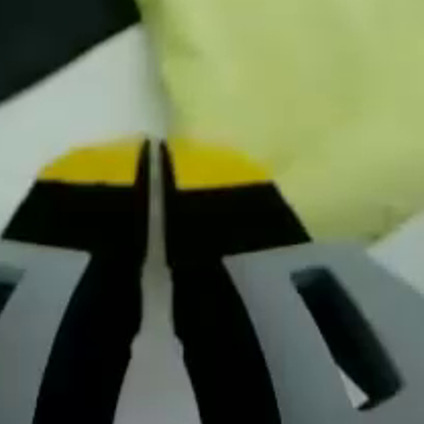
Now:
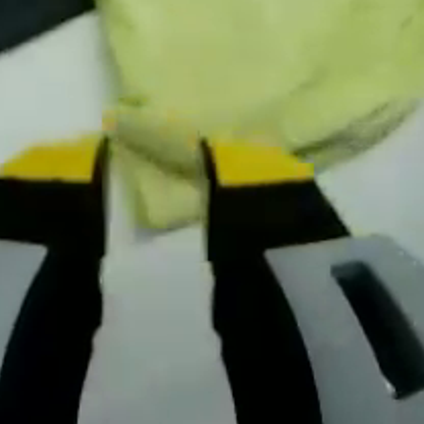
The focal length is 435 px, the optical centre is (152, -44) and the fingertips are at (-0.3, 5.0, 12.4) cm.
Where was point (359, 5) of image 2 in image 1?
out of view
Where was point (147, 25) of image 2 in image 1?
[207, 39]
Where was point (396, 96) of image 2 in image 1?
out of view
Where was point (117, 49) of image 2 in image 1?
[174, 87]
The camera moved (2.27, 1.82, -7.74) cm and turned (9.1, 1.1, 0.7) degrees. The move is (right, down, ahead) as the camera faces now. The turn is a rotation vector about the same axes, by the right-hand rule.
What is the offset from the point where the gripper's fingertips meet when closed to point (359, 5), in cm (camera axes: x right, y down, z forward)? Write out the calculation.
Match in image 1: out of view, so can't triangulate
Depth ≈ 29.5 cm
Right of the camera ≈ 15.4 cm
Down from the camera ≈ 3.6 cm
Offset = (right, down, depth) - fingertips = (15.4, 3.6, 29.5) - (-0.3, 5.0, 12.4) = (15.7, -1.4, 17.1) cm
Is that point where the fingertips would close? no
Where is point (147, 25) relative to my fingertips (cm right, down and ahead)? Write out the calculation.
Match in image 1: (207, 39)
Lens distortion: small
With the camera's turn undone = (207, 39) rotated by (-9.1, -1.1, -0.7) degrees = (202, 113)
Shift in y = 113 - 25 = 88 px
Pixels from centre = 113 - (-44) = 157 px
Depth = (focal length × move down - pixels from centre × move ahead) / shift = (435 × 1.82 - 157 × (-7.74)) / 88 = (791.7 - (-1215.18)) / 88 = 2006.88 / 88 = 22.8 cm
Right of the camera = (x - centre x) × depth / focal length = (147 - 152) × 22.8 / 435 = -0.3 cm
Down from the camera = (y - centre y) × depth / focal length = (25 - (-44)) × 22.8 / 435 = 3.6 cm
Offset = (right, down, depth) - fingertips = (-0.3, 3.6, 22.8) - (-0.3, 5.0, 12.4) = (0.0, -1.4, 10.4) cm
Is that point where the fingertips would close? no
